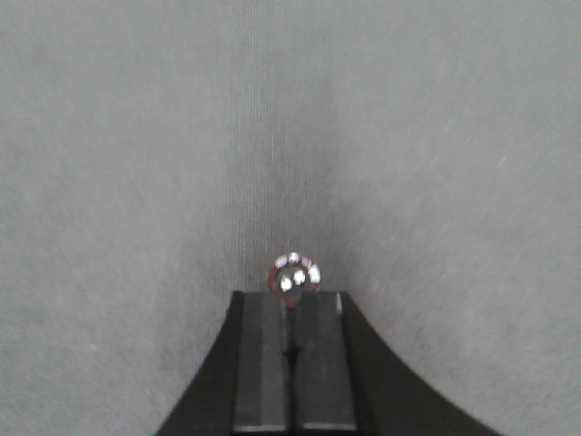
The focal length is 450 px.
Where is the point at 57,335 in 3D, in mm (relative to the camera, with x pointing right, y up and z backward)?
(-142, -81, -278)

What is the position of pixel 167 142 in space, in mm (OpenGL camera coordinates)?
(-88, 45, -325)

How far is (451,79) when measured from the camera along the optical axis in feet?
1.10

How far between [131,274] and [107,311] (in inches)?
1.01

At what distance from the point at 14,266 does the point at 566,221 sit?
36.3cm

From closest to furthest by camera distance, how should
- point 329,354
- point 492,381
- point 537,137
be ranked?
point 329,354 → point 492,381 → point 537,137

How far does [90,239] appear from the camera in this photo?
301 mm

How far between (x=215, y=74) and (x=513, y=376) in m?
0.29

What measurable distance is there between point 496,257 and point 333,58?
18.6cm

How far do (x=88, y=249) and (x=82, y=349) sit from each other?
0.06 meters

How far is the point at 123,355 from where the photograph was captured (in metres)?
0.27

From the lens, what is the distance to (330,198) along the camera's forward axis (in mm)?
306

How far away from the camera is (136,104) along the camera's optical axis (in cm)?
33.6

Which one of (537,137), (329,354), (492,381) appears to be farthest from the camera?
(537,137)

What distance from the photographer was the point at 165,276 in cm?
29.0

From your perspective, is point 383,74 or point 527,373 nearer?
point 527,373

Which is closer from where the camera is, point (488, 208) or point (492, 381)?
point (492, 381)

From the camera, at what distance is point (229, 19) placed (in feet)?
1.19

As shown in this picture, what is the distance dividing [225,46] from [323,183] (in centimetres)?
13.8

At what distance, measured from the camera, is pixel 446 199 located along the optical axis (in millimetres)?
305

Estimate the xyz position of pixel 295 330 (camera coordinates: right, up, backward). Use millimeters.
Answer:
(1, -27, -96)

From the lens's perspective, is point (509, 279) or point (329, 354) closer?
point (329, 354)

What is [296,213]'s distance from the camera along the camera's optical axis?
0.30 m
